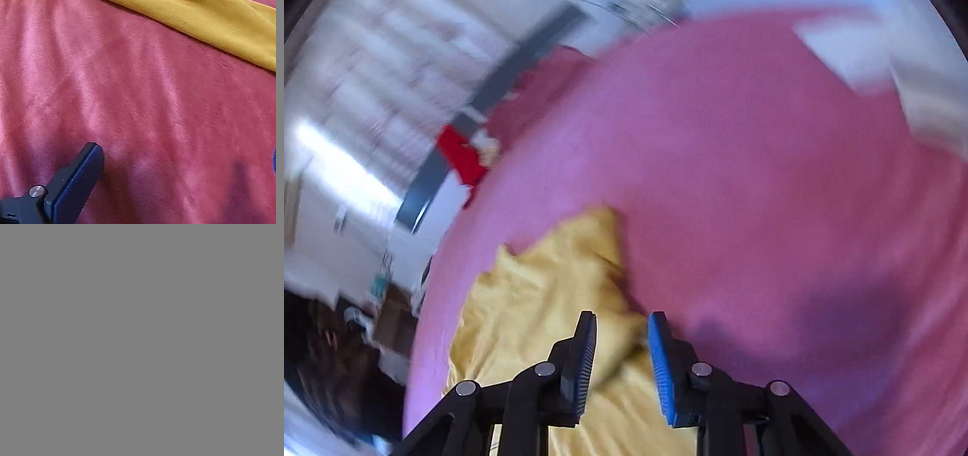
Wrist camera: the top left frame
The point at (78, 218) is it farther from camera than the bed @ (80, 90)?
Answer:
No.
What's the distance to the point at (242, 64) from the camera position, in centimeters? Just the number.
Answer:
15.4
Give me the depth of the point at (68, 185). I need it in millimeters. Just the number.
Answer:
79
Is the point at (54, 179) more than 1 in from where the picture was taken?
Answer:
Yes.
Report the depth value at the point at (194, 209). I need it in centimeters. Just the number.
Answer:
10.8
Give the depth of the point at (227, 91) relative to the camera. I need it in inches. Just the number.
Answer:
5.5
